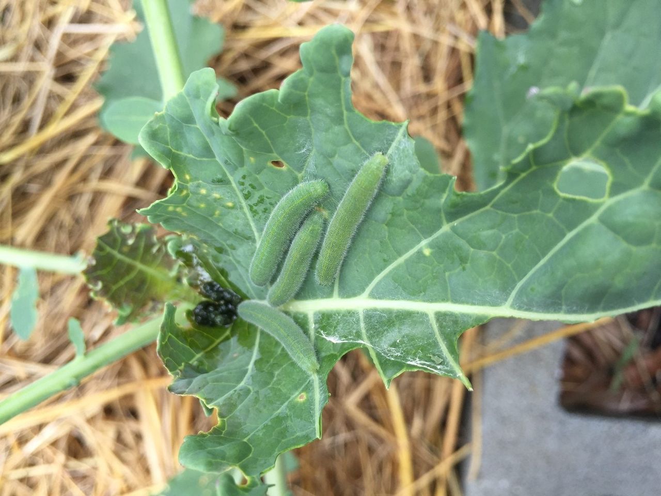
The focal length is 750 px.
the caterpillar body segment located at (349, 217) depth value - 13.5 cm
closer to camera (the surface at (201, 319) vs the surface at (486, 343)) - the surface at (201, 319)
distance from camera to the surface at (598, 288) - 12.5 cm
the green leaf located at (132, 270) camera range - 15.7 cm
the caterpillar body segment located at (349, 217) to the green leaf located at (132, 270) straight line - 5.1 cm
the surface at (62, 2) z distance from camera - 21.3 cm
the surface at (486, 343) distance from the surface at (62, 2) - 15.5 cm
